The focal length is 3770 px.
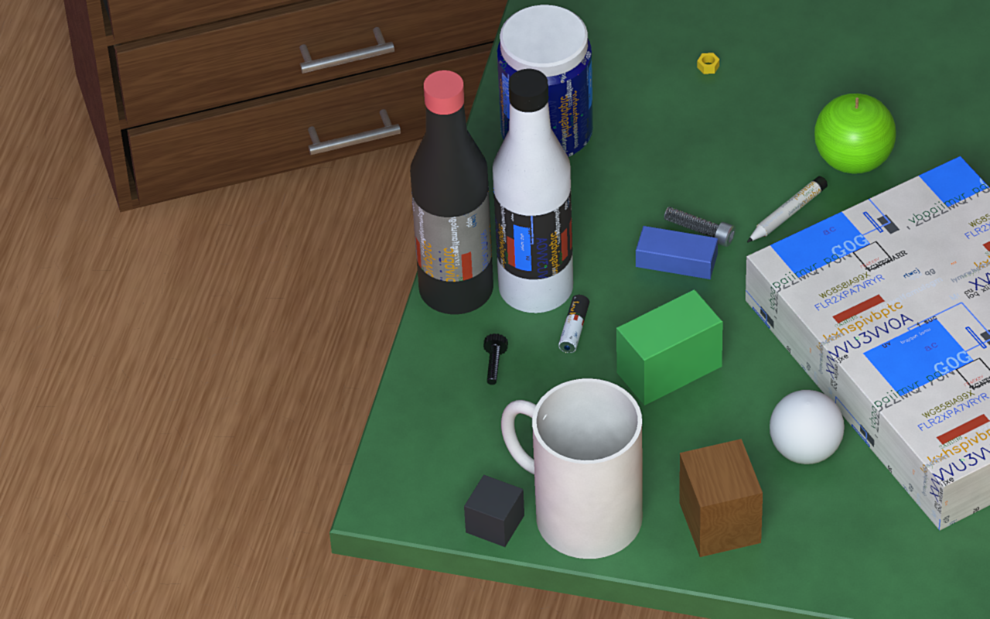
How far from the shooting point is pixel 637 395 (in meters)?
2.939

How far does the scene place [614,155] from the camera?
3112mm

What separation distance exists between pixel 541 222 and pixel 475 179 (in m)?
0.064

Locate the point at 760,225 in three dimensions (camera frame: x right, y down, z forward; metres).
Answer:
(0.214, -0.068, 3.041)

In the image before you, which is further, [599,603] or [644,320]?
[599,603]

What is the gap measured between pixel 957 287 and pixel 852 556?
24.3 cm

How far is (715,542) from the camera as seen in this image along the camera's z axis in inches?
111.41

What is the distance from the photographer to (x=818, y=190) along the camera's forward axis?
3.068 meters

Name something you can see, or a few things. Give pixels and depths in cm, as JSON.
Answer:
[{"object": "nut", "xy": [708, 59], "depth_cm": 317.6}, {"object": "mug", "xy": [583, 466], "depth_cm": 275.6}]

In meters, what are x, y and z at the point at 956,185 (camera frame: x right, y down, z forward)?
(0.367, -0.099, 3.004)

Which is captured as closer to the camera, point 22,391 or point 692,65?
point 692,65

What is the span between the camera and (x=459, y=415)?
2936 millimetres

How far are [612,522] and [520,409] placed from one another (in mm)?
109

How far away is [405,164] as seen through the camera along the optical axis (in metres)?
4.173

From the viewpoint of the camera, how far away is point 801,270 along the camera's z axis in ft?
9.679

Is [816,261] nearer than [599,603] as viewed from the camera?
Yes

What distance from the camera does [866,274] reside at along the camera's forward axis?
2.945 meters

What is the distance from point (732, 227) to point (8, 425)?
116.8 cm
